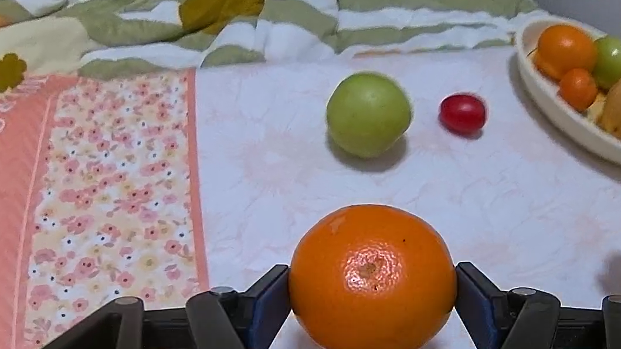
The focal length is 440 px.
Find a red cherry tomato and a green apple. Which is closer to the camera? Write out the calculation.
Red cherry tomato: at (461, 111), depth: about 30.6 cm
Green apple: at (367, 111), depth: about 25.5 cm
Comparison: 25.5 < 30.6
Closer to the camera: green apple
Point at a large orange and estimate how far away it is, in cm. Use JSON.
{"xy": [373, 280], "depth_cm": 12.9}
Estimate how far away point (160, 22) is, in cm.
61.2
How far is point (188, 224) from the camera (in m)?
0.23
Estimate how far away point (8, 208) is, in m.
0.20
